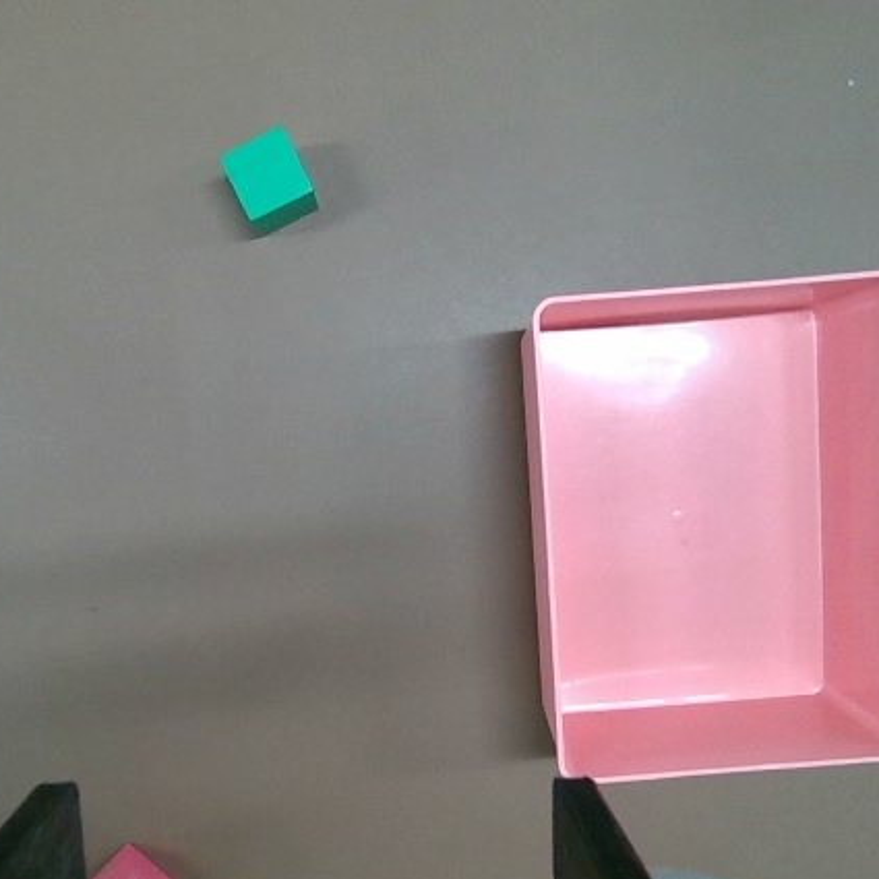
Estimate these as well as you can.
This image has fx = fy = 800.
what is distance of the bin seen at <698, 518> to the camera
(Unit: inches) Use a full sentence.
In this image, the depth of the bin seen at <698, 518> is roughly 24.2 inches.
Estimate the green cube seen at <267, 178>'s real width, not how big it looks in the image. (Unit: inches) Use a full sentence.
A gripper closing on the green cube seen at <267, 178> needs an opening of about 2.0 inches.
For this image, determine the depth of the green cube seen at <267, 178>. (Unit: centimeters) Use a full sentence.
The green cube seen at <267, 178> sits 54.8 centimeters from the camera.
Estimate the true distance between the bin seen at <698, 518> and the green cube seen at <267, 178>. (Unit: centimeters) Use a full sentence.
distance from the bin seen at <698, 518> to the green cube seen at <267, 178> is roughly 40.4 centimeters
